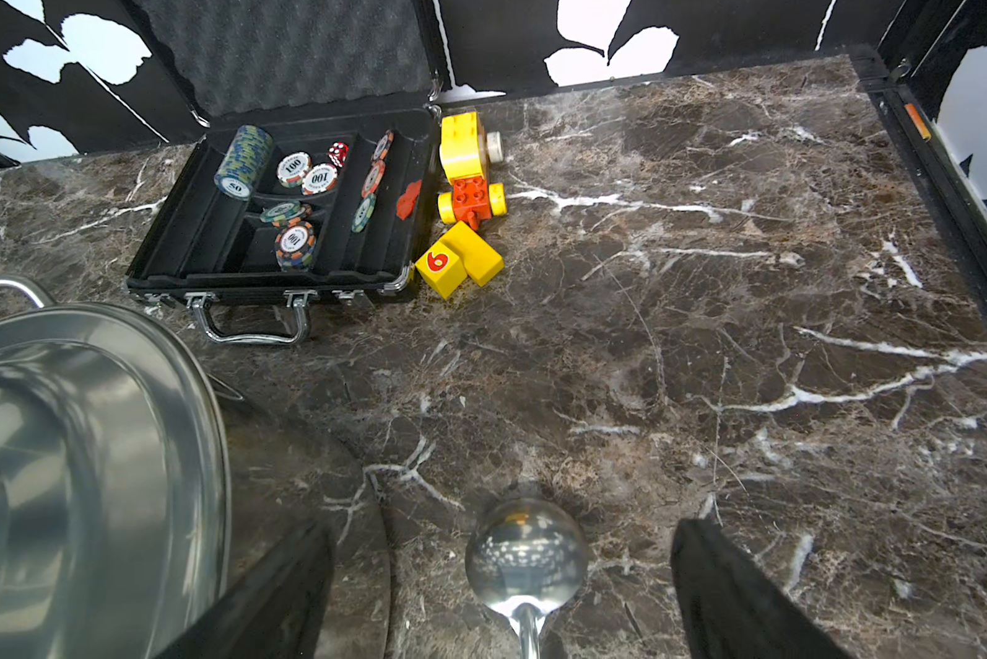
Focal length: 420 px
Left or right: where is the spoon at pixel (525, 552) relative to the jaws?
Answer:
I'd say right.
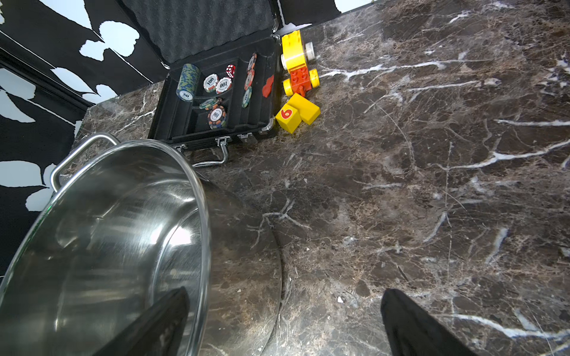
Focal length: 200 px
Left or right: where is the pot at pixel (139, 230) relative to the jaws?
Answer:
I'd say left.
